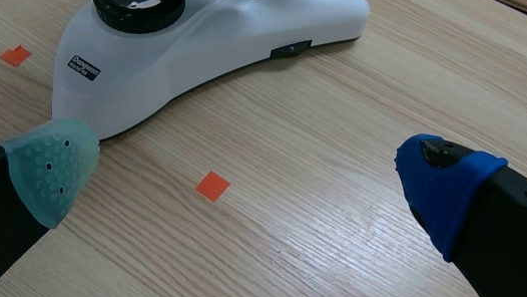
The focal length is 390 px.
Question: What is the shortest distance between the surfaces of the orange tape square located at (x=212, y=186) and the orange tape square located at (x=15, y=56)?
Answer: 19.4 cm

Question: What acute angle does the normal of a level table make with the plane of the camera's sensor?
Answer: 60°

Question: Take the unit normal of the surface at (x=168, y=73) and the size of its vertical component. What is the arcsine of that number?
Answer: 5°

